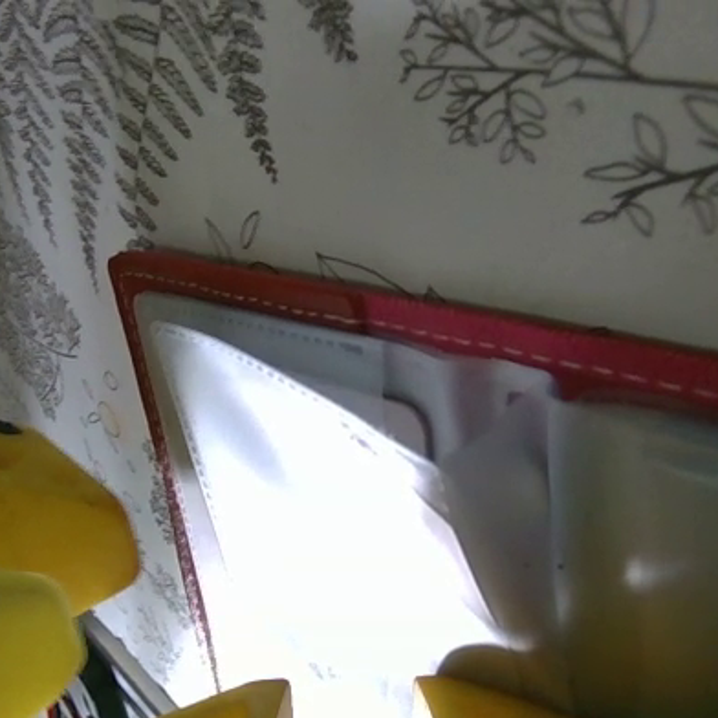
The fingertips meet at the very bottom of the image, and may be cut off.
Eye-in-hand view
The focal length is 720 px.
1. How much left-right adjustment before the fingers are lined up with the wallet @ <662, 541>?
2.6 centimeters to the right
